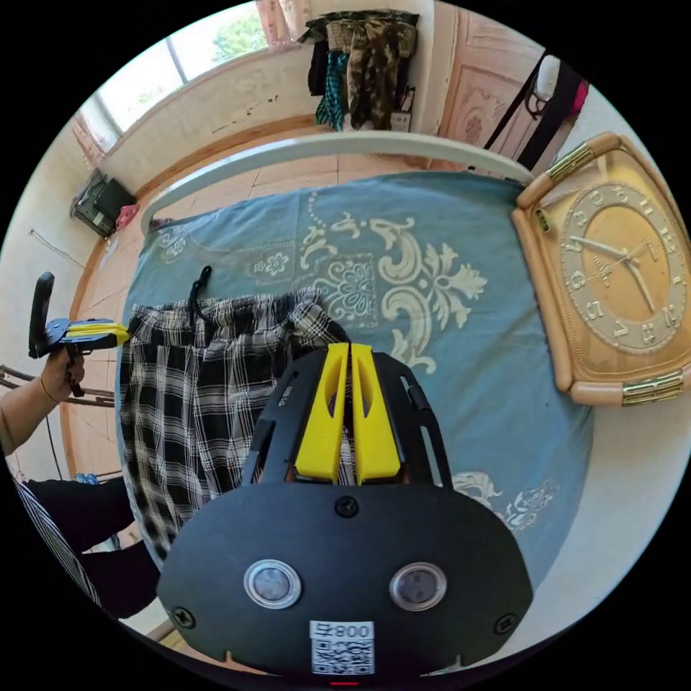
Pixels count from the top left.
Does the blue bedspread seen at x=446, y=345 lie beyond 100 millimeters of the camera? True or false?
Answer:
true
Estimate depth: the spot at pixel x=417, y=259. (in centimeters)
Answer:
24.6 centimeters
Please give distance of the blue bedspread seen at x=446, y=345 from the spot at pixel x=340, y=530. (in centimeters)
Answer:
23.0 centimeters
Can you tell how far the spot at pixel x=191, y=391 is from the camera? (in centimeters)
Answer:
22.6 centimeters
